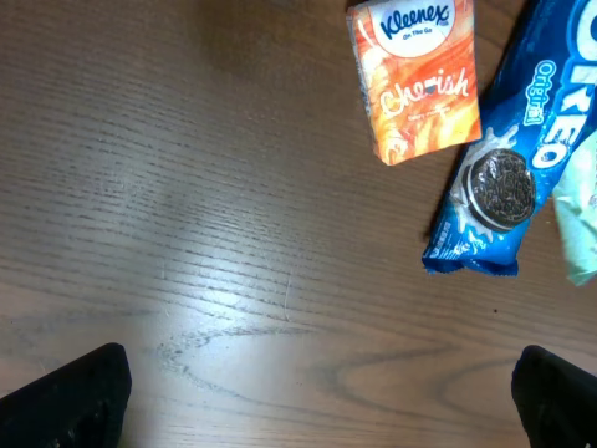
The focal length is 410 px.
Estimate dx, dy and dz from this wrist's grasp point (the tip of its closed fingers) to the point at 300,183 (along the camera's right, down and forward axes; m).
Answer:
(-0.002, -0.056, 0.130)

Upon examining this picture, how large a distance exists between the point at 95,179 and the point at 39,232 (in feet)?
0.139

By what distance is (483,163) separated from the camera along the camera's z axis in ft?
0.683

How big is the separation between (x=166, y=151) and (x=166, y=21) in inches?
2.33

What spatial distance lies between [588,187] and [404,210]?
10.8 centimetres

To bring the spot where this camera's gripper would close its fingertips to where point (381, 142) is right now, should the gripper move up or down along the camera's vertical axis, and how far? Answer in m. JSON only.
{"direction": "up", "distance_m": 0.073}

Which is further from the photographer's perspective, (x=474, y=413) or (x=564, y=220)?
(x=474, y=413)

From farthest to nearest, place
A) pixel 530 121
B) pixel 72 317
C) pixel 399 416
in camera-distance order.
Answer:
pixel 399 416 > pixel 72 317 > pixel 530 121

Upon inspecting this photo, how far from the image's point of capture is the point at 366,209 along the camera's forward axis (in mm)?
239

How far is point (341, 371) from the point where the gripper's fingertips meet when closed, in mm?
215

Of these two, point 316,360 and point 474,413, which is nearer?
point 316,360

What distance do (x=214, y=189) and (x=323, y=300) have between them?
102 mm

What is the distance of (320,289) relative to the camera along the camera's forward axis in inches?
10.20

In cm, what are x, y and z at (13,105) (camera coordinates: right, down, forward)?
(-12.8, -5.4, 18.7)

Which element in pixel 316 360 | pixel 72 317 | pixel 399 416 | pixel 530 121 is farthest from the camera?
pixel 399 416

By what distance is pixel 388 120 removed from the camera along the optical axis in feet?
0.606

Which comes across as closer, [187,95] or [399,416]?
[187,95]

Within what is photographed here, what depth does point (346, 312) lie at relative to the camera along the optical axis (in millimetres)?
271

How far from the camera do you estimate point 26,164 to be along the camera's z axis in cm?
19.9

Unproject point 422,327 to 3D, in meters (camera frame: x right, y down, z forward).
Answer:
(0.090, 0.075, 0.289)

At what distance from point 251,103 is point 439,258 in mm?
138

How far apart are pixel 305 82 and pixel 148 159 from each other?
88 mm

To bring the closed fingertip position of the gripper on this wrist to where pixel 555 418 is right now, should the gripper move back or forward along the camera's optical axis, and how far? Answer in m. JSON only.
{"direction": "back", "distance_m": 0.018}

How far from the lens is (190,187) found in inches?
8.52

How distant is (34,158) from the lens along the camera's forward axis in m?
0.198

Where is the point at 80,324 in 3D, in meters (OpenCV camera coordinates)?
(-0.128, 0.059, 0.242)

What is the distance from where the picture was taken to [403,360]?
301 mm
